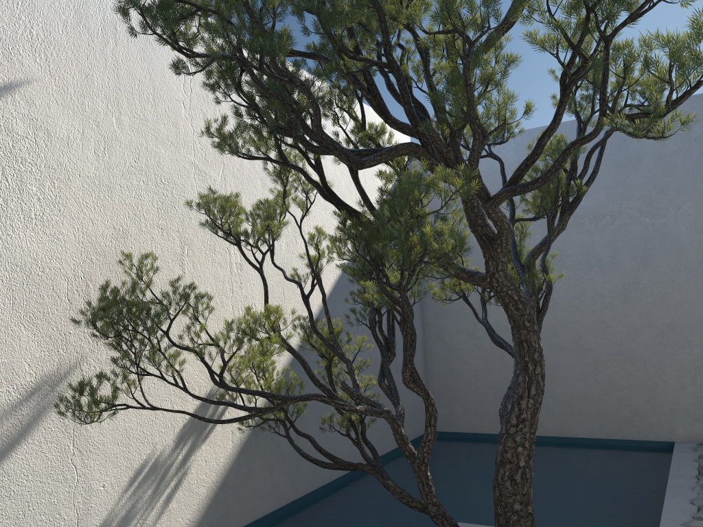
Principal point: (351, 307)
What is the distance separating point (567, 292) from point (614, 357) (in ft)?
2.20

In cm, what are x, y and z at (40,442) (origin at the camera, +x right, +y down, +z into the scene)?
(-129, 56, 252)

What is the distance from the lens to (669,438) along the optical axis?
494cm

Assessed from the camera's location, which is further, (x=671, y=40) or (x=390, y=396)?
(x=390, y=396)

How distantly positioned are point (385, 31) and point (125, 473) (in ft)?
7.36

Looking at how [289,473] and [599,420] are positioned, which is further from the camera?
[599,420]

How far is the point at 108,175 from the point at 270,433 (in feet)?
6.00

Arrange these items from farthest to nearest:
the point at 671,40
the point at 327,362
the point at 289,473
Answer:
the point at 289,473
the point at 327,362
the point at 671,40

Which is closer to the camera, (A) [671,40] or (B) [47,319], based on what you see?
(A) [671,40]

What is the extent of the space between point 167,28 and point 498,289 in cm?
165

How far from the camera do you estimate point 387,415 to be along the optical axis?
9.44ft

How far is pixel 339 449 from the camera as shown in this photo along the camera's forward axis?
4528 mm

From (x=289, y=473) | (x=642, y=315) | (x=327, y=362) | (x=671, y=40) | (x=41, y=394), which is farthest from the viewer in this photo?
(x=642, y=315)

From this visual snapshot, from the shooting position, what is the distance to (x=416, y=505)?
2.95 metres

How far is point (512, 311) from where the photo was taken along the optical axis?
8.74 ft

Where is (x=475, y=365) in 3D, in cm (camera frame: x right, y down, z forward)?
(117, 55, 574)

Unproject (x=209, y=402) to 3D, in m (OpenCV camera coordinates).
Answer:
(-0.61, 0.41, 2.60)

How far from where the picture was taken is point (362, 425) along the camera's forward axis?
337 centimetres

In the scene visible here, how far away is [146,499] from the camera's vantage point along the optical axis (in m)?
2.97

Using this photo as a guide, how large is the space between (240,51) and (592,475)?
3.69 meters

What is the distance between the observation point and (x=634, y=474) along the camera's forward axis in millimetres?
4256

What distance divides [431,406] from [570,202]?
117 cm

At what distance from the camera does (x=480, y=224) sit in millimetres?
2564
